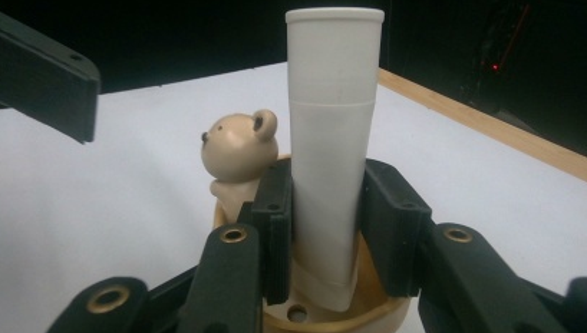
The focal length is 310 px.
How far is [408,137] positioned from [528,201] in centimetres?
11.3

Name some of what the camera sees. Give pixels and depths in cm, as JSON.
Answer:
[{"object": "white tube", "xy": [333, 137], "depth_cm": 7.4}]

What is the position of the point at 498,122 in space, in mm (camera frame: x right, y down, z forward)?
(257, -55, 387)

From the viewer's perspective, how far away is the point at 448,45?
128.0 cm

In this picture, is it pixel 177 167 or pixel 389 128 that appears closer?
pixel 177 167

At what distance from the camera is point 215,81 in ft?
1.265

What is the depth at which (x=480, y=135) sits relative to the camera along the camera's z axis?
32.0 cm

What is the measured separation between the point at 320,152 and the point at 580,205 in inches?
10.87

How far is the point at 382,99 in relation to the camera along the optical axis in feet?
1.232

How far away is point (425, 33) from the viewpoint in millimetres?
1270

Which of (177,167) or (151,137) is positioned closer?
(177,167)

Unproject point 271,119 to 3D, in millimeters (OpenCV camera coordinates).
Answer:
(-7, -15, 100)

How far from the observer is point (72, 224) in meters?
0.193

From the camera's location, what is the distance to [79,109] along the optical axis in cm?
9.4

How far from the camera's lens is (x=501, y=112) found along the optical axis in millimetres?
1829

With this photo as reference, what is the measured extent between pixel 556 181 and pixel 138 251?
328 millimetres

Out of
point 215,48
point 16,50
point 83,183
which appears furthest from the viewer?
point 215,48

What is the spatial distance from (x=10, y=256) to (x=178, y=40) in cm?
77.1
